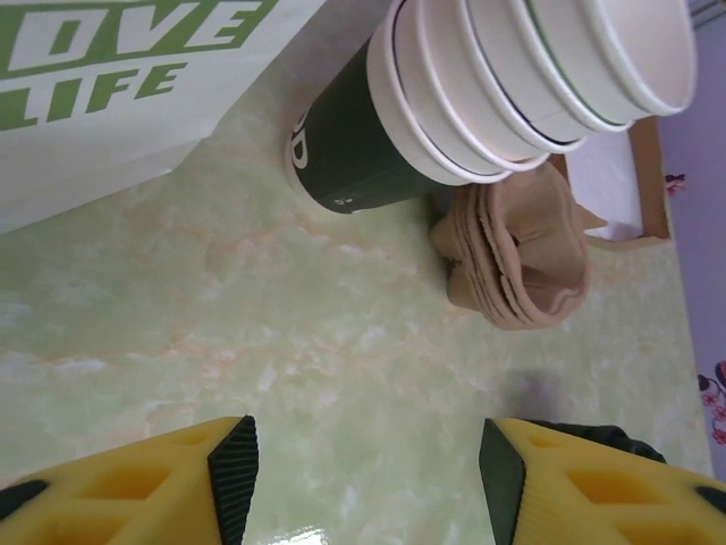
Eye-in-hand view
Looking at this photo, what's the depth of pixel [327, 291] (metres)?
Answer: 0.262 m.
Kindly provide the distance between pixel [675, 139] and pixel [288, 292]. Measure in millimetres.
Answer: 744 mm.
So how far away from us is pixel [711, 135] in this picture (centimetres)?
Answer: 66.7 cm.
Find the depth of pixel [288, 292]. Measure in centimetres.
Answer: 24.6 cm.
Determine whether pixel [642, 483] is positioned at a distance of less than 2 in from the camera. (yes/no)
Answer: No.
